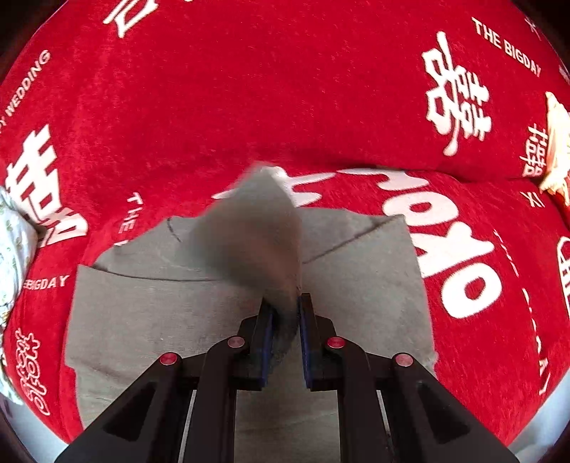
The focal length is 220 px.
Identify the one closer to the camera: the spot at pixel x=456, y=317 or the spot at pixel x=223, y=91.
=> spot at pixel x=456, y=317
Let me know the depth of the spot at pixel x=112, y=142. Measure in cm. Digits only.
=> 22
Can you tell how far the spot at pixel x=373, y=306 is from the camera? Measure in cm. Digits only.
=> 18
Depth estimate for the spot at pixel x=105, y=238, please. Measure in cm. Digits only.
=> 30
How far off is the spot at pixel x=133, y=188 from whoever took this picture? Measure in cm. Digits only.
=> 30
